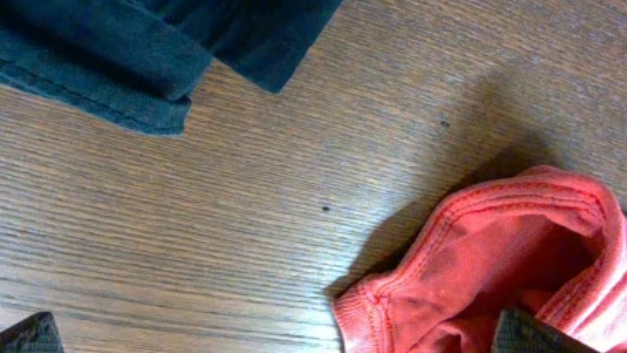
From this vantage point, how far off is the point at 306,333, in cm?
Around 19.0 centimetres
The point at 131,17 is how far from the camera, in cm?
Around 9.8 centimetres
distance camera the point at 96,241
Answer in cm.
Around 15.3 centimetres
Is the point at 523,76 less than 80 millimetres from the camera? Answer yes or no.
No
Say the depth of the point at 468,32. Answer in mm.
Around 154 millimetres
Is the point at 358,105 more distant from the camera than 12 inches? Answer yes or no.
No
